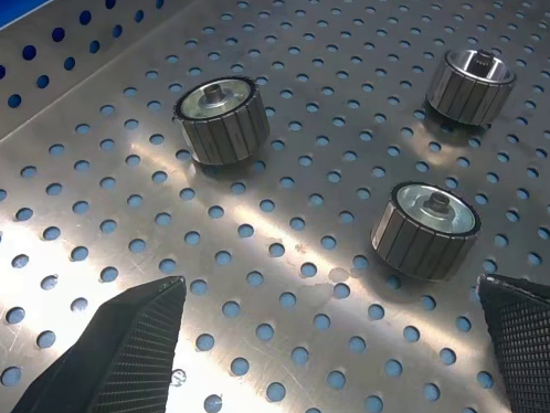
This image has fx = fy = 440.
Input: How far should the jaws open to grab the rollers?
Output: 0.036 meters
